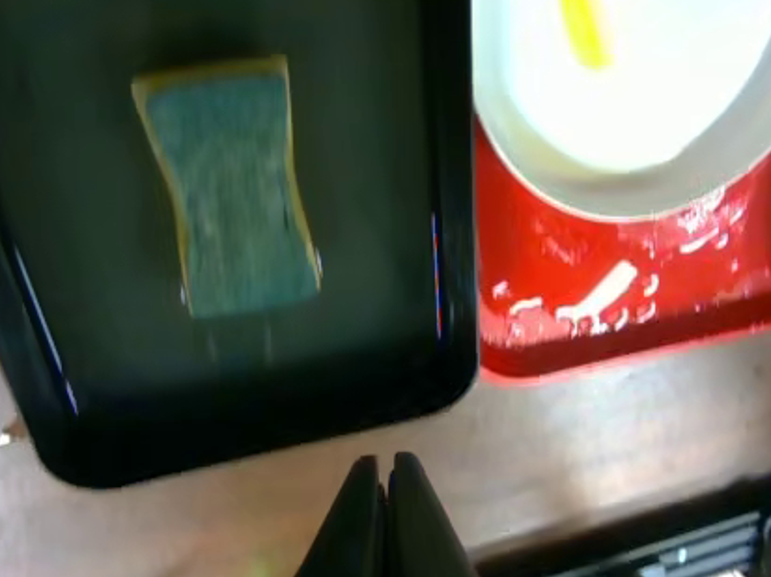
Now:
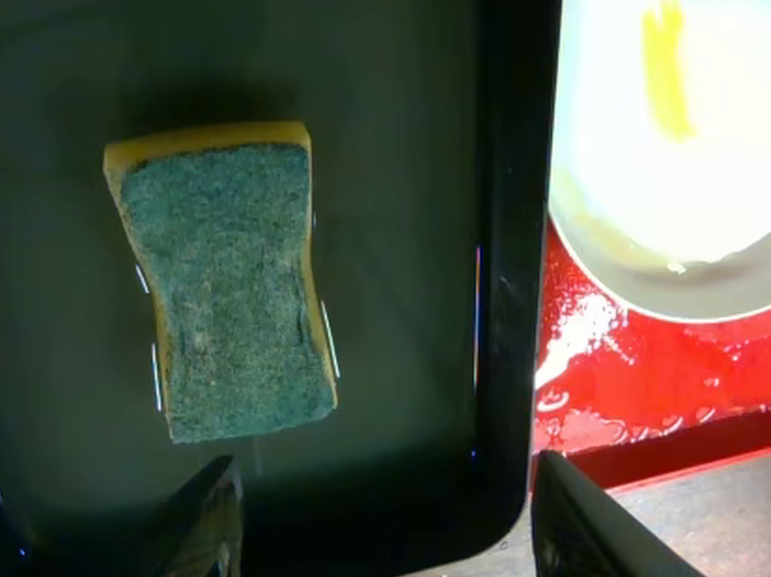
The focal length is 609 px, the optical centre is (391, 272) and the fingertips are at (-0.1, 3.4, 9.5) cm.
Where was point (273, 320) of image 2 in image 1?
[265, 213]
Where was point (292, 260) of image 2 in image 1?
[278, 165]
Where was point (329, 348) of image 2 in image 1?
[309, 236]
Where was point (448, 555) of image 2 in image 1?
[411, 414]
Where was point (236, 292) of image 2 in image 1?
[235, 190]
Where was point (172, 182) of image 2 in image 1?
[185, 103]
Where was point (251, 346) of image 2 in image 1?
[249, 234]
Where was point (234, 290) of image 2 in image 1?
[234, 189]
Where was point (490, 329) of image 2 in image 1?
[441, 228]
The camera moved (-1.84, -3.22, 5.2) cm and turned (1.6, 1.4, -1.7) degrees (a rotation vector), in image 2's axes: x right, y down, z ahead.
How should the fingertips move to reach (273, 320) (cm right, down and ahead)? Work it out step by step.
Same point in image 1: (265, 213)
Lens distortion: small
Corrected for the turn = (265, 213) rotated by (-1.6, -1.4, 1.7) degrees = (251, 226)
Shift in y = 226 - 320 = -94 px
Pixels from centre = 226 - 272 = -46 px
Depth = (focal length · move down - pixels from centre · move ahead) / shift = (609 · (-3.22) - (-46) · 5.2) / (-94) = (-1960.98 - (-239.2)) / (-94) = -1721.78 / (-94) = 18.3 cm
Right of the camera = (x - centre x) · depth / focal length = (273 - 391) · 18.3 / 609 = -3.5 cm
Down from the camera = (y - centre y) · depth / focal length = (320 - 272) · 18.3 / 609 = 1.4 cm
Offset = (right, down, depth) - fingertips = (-3.5, 1.4, 18.3) - (-0.1, 3.4, 9.5) = (-3.4, -2.0, 8.8) cm
If I closed now, would that point be between the fingertips? no
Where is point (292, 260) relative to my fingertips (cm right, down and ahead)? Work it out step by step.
Same point in image 1: (278, 165)
Lens distortion: small
Corrected for the turn = (278, 165) rotated by (-1.6, -1.4, 1.7) degrees = (266, 178)
Shift in y = 178 - 260 = -82 px
Pixels from centre = 178 - 272 = -94 px
Depth = (focal length · move down - pixels from centre · move ahead) / shift = (609 · (-3.22) - (-94) · 5.2) / (-82) = (-1960.98 - (-488.8)) / (-82) = -1472.18 / (-82) = 18.0 cm
Right of the camera = (x - centre x) · depth / focal length = (292 - 391) · 18.0 / 609 = -2.9 cm
Down from the camera = (y - centre y) · depth / focal length = (260 - 272) · 18.0 / 609 = -0.4 cm
Offset = (right, down, depth) - fingertips = (-2.9, -0.4, 18.0) - (-0.1, 3.4, 9.5) = (-2.8, -3.8, 8.5) cm
If I closed now, would that point be between the fingertips? no
